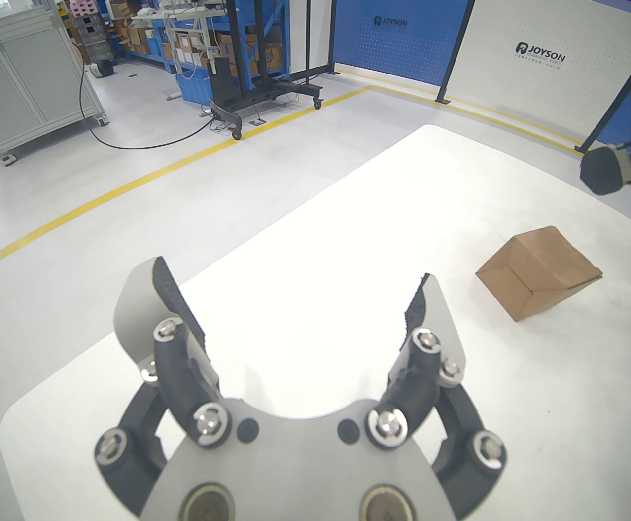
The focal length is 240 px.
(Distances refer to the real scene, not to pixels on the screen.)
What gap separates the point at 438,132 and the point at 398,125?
5.919 feet

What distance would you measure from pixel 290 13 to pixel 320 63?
29.15 inches

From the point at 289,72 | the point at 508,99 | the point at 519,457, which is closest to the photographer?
the point at 519,457

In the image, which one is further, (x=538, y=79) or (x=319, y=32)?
(x=319, y=32)

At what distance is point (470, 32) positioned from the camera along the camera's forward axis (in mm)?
1964

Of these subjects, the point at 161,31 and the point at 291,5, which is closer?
the point at 291,5

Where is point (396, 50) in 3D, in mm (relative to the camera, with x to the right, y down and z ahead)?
(1051, -2363, 2458)

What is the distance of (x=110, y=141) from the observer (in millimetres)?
1902

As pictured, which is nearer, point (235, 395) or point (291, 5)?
point (235, 395)

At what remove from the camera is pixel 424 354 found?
0.078 metres

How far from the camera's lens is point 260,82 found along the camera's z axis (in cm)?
219.2

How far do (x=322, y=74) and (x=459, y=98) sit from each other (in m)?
1.759

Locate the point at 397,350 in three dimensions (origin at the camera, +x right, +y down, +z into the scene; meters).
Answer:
(0.107, 0.095, 0.260)

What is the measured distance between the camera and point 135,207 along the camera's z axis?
1.353m

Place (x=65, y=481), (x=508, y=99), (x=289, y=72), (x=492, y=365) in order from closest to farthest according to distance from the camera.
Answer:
(x=65, y=481), (x=492, y=365), (x=508, y=99), (x=289, y=72)

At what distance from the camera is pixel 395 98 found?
2535 millimetres

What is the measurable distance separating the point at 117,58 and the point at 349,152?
5381mm

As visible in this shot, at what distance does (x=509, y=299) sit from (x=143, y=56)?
5.524 meters

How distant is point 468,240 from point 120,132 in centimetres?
274.7

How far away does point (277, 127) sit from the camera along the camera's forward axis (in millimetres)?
2019

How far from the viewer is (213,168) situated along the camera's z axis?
1.604m

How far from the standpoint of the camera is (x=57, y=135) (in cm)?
204.3

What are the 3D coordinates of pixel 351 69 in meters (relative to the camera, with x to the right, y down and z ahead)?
(0.654, -2.562, 2.981)
